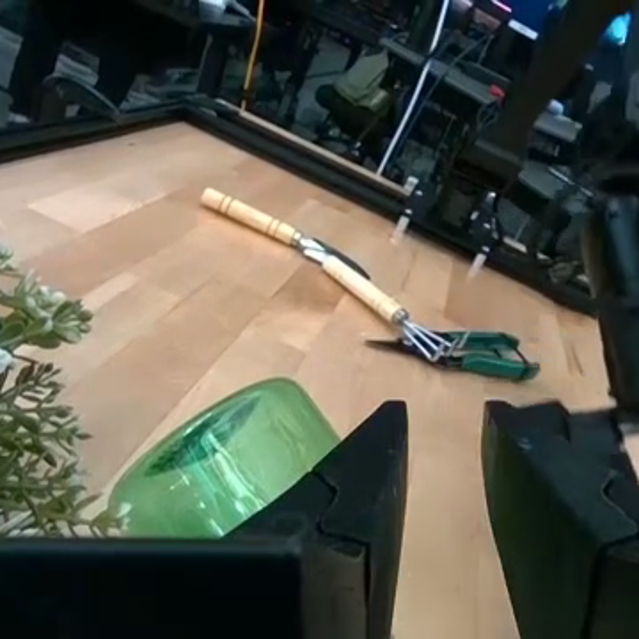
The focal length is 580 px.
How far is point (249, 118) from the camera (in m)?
0.823
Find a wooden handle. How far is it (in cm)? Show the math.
Pixel: (219, 203)
Endpoints: (203, 194), (297, 239)
Span in the image = sqrt((297 - 203)^2 + (239 - 194)^2) = 104 px
Actual span ≈ 10.0 cm
Depth = focal length * actual span / span in the image = 580 * 10.0 / 104 = 55.8 cm
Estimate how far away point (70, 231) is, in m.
0.422
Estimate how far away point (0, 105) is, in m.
2.752
